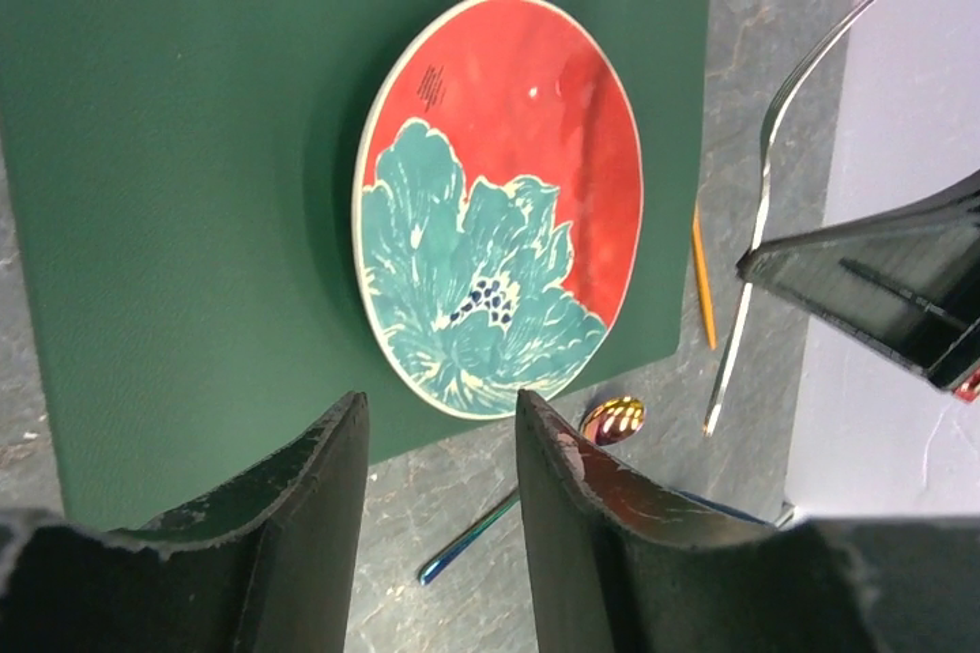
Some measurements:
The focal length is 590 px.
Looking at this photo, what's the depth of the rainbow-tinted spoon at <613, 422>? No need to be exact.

430 millimeters

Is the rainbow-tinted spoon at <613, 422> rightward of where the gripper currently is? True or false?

True

